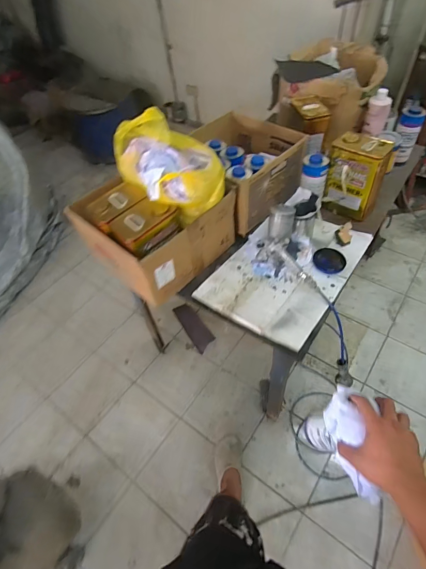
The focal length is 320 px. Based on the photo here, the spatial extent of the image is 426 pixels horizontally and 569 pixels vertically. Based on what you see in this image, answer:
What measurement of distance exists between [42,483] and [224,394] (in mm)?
774

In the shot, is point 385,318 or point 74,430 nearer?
point 74,430

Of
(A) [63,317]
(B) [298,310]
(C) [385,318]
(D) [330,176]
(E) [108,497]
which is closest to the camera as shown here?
(B) [298,310]

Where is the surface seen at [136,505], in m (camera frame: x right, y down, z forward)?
(-0.292, 0.848, 1.225)

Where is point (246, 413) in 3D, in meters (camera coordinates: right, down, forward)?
(0.149, 0.566, 1.403)

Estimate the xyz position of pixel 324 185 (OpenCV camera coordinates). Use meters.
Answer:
(0.388, -0.343, 1.112)

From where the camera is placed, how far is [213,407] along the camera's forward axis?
144.4cm

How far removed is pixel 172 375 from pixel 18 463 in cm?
72.5

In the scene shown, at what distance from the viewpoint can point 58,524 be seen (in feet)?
3.107

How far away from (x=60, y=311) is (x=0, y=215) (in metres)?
0.598

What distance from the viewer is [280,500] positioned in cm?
120.5

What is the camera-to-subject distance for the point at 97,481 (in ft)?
4.189

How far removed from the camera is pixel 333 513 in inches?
45.65

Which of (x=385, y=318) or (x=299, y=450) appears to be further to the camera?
(x=385, y=318)

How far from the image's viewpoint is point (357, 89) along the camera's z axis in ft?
3.977

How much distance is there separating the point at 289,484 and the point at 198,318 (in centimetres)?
85.5

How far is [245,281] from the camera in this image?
1003 millimetres

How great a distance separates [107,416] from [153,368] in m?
0.290

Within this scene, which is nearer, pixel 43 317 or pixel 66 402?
pixel 66 402

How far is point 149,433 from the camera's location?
1.388 meters

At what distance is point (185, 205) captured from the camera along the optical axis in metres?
0.844

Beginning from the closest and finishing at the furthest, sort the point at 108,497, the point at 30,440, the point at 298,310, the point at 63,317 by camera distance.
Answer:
the point at 298,310, the point at 108,497, the point at 30,440, the point at 63,317

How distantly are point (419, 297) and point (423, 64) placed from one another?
1242 millimetres
